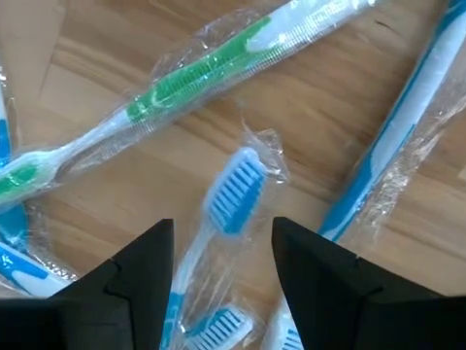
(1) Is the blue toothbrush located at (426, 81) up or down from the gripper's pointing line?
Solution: up
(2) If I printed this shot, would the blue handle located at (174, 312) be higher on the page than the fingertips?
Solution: Nope
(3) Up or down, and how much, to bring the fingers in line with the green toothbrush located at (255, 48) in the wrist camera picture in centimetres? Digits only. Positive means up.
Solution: 5.8
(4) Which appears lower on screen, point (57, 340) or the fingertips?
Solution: Point (57, 340)
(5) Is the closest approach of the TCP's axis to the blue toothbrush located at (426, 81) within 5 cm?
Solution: Nope
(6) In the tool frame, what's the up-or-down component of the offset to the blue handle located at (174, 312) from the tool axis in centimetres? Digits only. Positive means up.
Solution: -4.9
